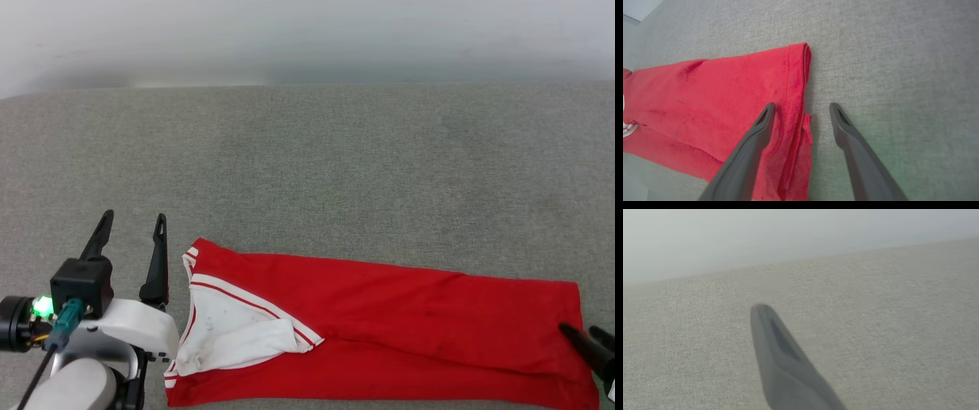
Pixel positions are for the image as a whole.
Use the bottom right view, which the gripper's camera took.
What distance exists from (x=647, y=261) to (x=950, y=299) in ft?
1.59

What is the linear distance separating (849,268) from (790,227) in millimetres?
224

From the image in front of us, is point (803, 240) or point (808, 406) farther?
point (803, 240)

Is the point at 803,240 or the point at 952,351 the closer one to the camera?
the point at 952,351

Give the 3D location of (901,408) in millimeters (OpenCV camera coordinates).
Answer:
(71, 72, 280)

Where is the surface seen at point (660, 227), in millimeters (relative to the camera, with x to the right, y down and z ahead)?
(-247, -148, 562)

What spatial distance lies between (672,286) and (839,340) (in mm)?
219

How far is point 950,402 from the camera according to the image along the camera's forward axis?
0.29 meters

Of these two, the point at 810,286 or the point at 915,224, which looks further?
the point at 915,224

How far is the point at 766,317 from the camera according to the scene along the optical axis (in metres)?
0.10

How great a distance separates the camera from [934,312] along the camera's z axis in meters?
0.37

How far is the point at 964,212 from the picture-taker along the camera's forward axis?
716mm

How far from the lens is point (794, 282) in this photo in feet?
1.36

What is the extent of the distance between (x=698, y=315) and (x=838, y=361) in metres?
0.15

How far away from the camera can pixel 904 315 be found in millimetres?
366

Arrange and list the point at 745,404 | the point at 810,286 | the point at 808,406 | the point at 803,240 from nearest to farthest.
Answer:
the point at 808,406, the point at 745,404, the point at 810,286, the point at 803,240

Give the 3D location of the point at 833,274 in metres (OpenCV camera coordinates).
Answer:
(0.038, -0.043, 0.434)

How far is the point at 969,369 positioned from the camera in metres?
0.32

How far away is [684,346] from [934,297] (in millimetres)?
260

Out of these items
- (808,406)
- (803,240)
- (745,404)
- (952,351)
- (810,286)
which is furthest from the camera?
(803,240)

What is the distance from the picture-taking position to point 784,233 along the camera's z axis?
0.64m

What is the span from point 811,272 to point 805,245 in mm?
238

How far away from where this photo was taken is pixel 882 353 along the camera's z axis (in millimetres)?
323
